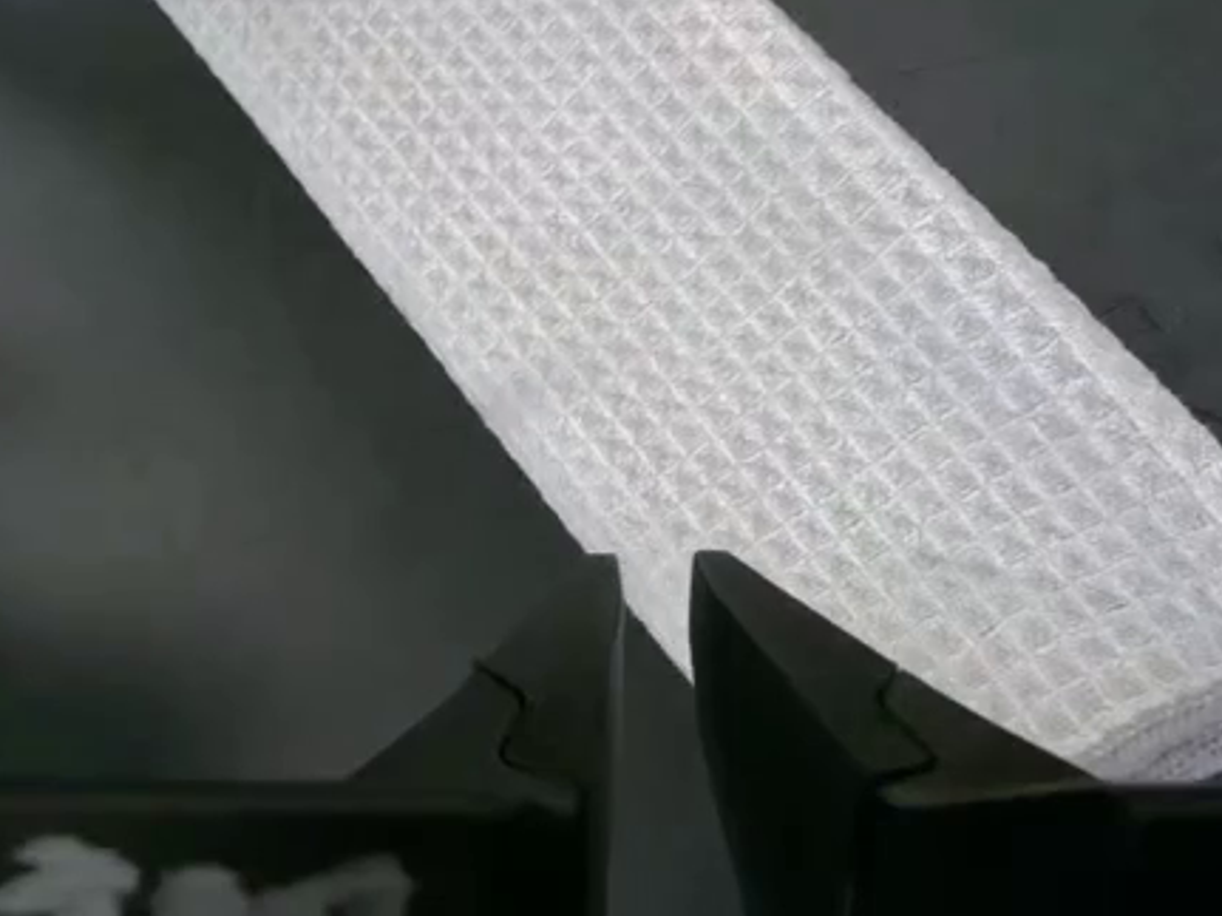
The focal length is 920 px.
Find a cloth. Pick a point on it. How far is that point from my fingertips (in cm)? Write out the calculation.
Where the fingertips would meet: at (650, 592), depth ≈ 10.9 cm
Cloth: at (789, 375), depth ≈ 18.2 cm
Forward = object depth − fingertip depth = 18.2 − 10.9 = 7.3 cm
Right of the fingertips ≈ 3.4 cm
Down from the fingertips ≈ -3.0 cm
Distance = √(forward² + right² + down²) = √(7.3² + 3.4² + (-3.0)²) = 8.6 cm
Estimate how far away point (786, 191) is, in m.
0.18
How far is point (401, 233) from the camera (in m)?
0.21
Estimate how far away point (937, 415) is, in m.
0.17
